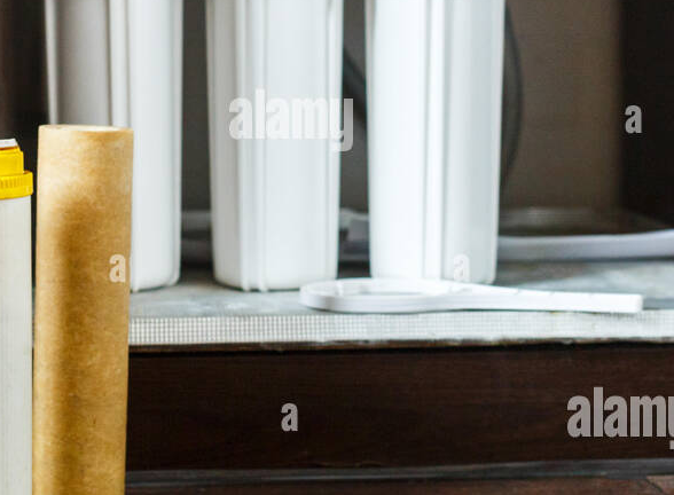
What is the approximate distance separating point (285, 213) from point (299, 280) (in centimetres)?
6

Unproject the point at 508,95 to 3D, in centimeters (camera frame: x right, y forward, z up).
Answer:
(19, 149, 17)

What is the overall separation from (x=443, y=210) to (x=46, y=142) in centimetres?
40

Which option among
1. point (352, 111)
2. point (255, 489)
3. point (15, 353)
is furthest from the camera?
point (352, 111)

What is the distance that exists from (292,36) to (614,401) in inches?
15.6

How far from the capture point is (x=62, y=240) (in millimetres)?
850

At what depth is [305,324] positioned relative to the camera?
39.0 inches

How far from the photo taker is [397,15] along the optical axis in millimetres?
1118

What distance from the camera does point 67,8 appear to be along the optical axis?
111cm

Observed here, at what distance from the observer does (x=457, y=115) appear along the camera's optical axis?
112 cm

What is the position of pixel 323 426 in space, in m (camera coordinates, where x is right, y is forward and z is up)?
(-0.01, 1.00, -0.13)

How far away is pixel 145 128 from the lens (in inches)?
43.7

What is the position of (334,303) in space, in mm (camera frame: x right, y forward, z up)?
(-2, 1001, -42)

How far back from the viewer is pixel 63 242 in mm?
850

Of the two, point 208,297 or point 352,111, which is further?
point 352,111

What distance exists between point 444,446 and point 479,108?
296 mm

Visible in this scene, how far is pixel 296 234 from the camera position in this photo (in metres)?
1.13

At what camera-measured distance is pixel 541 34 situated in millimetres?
1494

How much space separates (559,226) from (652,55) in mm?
218

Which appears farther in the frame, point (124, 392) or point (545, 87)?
point (545, 87)

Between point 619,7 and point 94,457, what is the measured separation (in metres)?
0.88

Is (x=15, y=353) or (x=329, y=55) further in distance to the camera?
(x=329, y=55)

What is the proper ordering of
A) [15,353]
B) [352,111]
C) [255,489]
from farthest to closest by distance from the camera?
[352,111] → [255,489] → [15,353]
